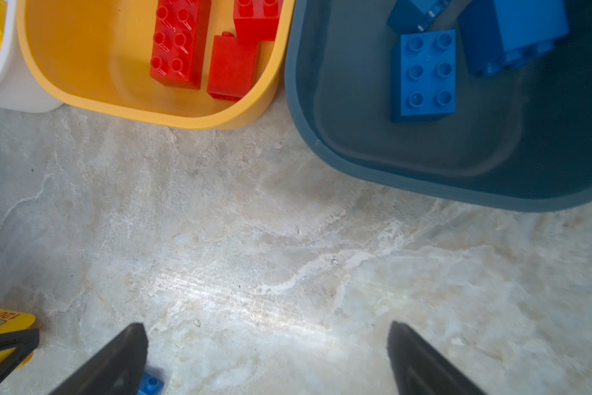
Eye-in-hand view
<question>Using column numbers that increase to the right, is the column of the blue lego near column 512, row 20 the bigger number compared with the blue brick near column 423, row 52?</question>
<answer>yes</answer>
<question>If a tag for the gripper must sit beside it facing the blue lego near column 512, row 20, should it go on the gripper's right or left side?</question>
<answer>right</answer>
<question>Suppose two grippers wait at opposite side edges of the image. Which one, right or left, has the longer reach to the blue brick near column 423, row 52?</question>
<answer>left</answer>
